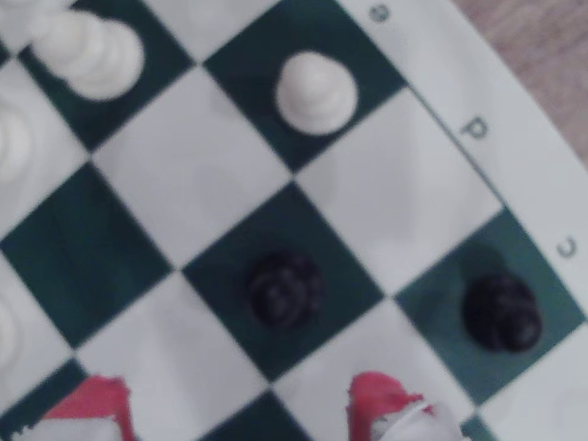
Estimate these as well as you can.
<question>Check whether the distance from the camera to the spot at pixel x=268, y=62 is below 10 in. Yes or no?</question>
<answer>Yes</answer>
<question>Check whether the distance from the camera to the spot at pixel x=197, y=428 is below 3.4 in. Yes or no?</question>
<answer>No</answer>
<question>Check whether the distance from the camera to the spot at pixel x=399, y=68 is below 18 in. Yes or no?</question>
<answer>Yes</answer>
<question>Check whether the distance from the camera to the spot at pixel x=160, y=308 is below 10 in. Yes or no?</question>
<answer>Yes</answer>
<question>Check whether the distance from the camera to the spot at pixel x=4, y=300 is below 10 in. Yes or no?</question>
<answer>Yes</answer>
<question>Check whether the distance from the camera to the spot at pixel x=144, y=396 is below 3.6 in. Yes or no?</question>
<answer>No</answer>
